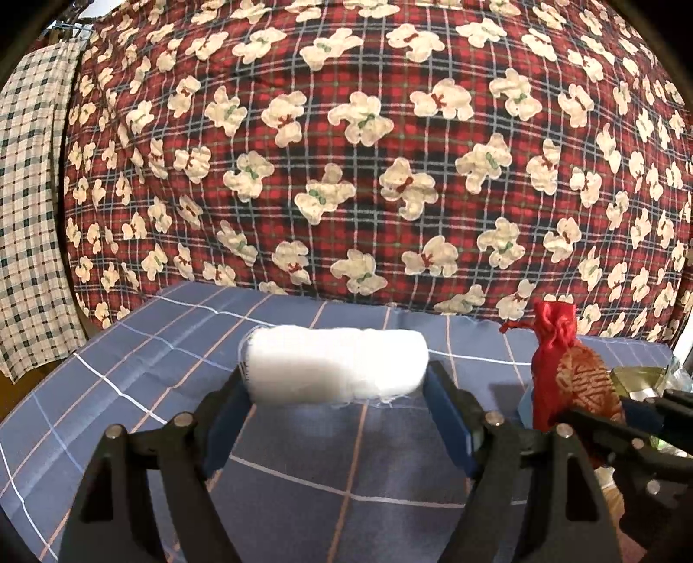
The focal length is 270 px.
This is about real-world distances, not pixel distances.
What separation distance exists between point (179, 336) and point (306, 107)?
0.326 m

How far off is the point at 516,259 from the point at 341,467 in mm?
333

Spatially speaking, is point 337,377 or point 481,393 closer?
point 337,377

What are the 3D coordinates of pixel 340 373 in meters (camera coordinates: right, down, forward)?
(0.000, 0.031, 0.102)

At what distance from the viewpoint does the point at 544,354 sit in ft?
0.362

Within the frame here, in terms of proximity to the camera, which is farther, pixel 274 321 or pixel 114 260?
pixel 114 260

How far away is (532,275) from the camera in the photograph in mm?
312

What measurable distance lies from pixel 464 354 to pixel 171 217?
0.522 meters

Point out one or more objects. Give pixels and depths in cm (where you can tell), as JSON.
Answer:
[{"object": "white cloth roll", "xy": [334, 360], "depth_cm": 10.4}, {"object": "green checked cloth", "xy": [30, 195]}, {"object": "blue checked sheet", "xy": [303, 485], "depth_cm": 14.5}, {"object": "pouch", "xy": [555, 351], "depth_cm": 10.6}]

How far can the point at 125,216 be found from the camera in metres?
0.421

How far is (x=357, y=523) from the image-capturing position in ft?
0.396

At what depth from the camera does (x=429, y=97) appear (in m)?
0.232

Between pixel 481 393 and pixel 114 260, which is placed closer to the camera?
pixel 481 393

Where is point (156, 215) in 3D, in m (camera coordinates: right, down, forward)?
(-0.358, -0.157, 0.411)

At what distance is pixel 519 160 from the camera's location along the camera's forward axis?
0.242 m

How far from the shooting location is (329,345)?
0.108 m

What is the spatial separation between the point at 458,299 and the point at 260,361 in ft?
1.073

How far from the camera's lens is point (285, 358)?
10.2cm
